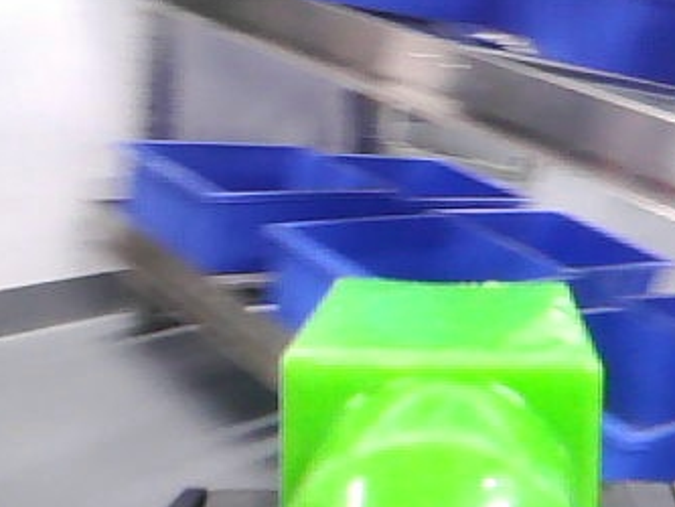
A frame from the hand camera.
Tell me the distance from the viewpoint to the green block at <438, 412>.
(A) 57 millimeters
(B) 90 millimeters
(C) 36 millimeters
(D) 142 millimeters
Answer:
B
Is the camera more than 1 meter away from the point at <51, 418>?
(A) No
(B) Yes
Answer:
B
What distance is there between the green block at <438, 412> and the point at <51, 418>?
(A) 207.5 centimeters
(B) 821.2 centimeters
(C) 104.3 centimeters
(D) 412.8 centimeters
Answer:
A
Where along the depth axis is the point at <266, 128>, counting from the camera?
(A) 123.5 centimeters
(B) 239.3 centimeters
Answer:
B
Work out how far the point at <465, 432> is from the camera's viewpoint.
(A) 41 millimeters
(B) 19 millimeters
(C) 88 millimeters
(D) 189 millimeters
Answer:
C
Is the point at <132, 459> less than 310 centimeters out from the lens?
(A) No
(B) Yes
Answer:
B
